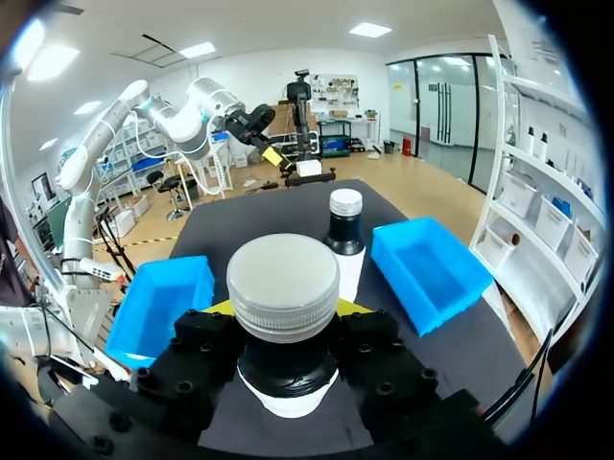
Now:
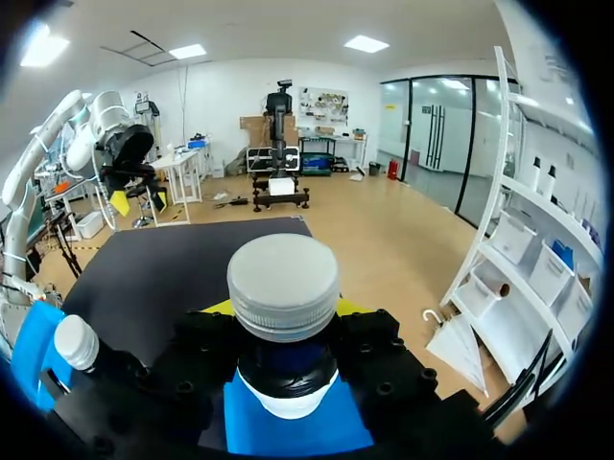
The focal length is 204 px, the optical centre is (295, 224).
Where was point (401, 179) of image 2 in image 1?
[415, 155]
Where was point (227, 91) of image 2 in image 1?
[241, 84]
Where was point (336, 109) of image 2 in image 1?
[347, 93]
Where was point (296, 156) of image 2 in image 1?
[316, 140]
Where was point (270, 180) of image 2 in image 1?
[297, 163]
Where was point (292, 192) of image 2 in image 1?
[319, 172]
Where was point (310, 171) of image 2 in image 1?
[329, 152]
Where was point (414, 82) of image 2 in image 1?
[419, 62]
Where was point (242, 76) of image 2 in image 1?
[253, 68]
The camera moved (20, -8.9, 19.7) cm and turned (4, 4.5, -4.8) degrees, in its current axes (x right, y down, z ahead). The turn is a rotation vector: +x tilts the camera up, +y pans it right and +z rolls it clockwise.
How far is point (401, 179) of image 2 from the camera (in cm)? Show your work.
Same point in image 1: (415, 155)
Lens distortion: too large to triangulate
Depth by eye ≈ 376.9 cm
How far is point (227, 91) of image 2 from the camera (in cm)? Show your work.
Same point in image 1: (241, 84)
Lens distortion: too large to triangulate
Depth by eye ≈ 320.8 cm
